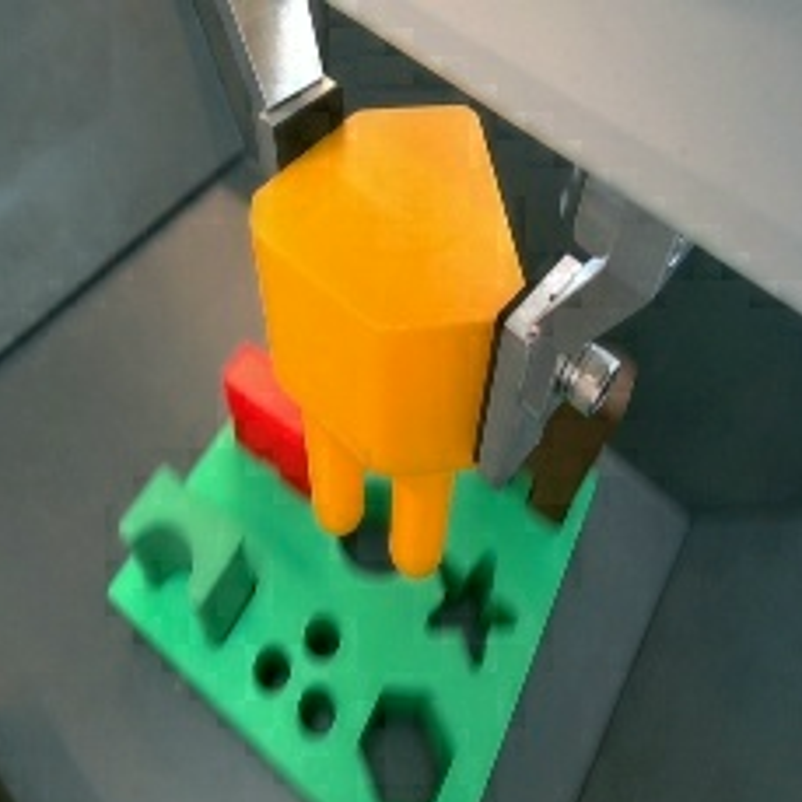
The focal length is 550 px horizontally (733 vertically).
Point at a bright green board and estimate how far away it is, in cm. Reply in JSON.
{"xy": [320, 639], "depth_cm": 34.6}
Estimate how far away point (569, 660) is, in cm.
37.4
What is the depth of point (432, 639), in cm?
32.5
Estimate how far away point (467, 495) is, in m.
0.365
